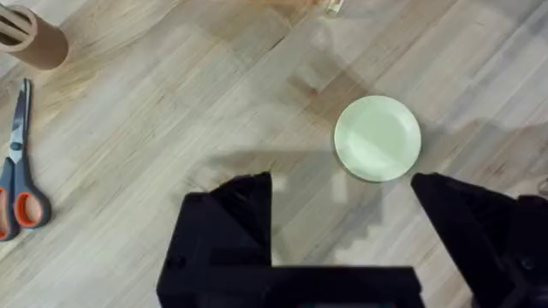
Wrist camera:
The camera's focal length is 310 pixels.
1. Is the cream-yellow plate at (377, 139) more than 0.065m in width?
Yes.
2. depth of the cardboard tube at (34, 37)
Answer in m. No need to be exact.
Around 0.37m.
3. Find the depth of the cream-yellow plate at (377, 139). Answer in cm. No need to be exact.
Estimated at 42cm.
